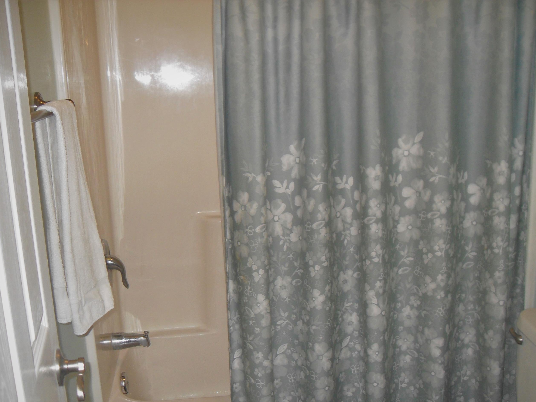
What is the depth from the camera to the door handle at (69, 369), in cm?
113.5
